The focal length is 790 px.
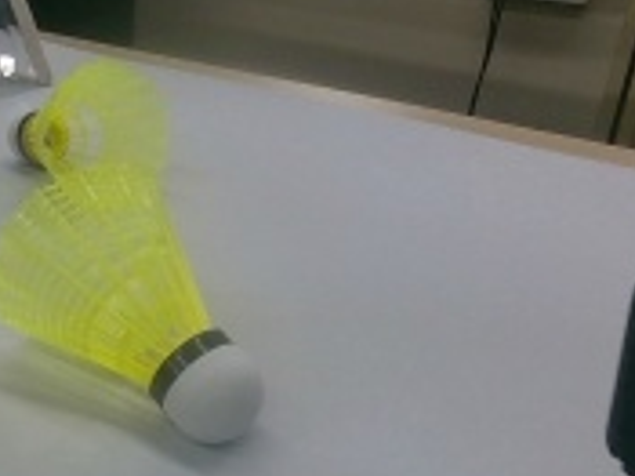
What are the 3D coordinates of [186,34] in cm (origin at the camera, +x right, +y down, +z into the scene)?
(-30.5, -46.9, 180.5)

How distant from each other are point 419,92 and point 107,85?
131.7 centimetres

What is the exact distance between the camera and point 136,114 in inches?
13.69

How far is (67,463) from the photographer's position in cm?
19.3

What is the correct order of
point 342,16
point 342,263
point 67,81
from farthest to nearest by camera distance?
point 342,16
point 67,81
point 342,263

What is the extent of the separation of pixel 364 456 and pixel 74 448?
77 mm

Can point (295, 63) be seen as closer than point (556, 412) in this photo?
No

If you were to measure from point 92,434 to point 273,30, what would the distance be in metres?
1.582

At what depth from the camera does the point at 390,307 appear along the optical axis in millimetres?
287

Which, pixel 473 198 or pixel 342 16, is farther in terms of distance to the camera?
pixel 342 16

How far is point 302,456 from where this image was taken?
0.209 meters

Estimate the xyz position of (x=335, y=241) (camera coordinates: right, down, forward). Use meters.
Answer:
(0.006, 0.002, 0.332)

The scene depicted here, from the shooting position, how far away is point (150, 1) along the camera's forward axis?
1.822m

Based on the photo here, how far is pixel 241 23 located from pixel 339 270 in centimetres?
151.4

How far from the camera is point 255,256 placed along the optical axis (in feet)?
1.020

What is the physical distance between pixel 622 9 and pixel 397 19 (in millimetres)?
385

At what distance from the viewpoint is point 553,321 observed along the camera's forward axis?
0.291 metres

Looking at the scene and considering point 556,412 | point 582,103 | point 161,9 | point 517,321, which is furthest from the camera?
point 161,9

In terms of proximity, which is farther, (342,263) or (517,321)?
(342,263)

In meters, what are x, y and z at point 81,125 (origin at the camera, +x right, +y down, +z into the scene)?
(-0.107, -0.051, 0.347)

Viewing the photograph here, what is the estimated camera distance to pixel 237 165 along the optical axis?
1.311 ft

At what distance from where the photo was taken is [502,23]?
1.503m

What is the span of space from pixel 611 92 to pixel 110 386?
4.550 ft
